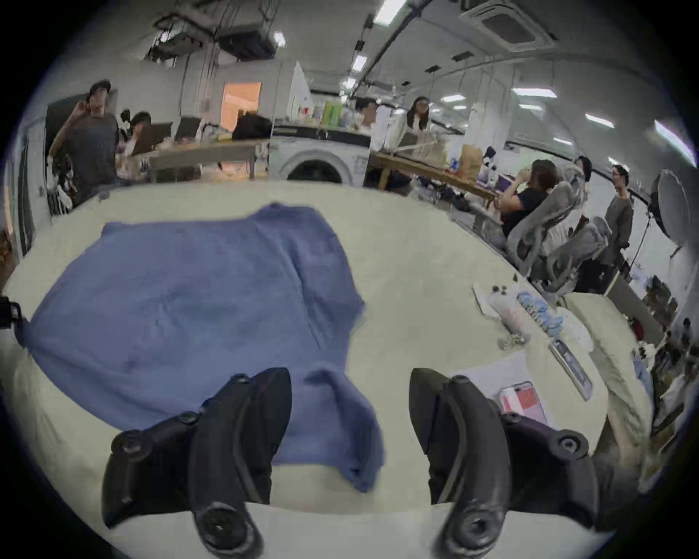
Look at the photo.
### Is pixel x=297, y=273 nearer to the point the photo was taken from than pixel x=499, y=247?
yes

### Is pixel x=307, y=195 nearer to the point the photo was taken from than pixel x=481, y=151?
yes

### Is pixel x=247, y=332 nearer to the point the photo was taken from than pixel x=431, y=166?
yes

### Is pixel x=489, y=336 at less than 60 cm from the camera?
yes

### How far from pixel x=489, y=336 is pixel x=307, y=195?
64.4 cm

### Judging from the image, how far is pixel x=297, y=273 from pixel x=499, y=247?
123.8 cm

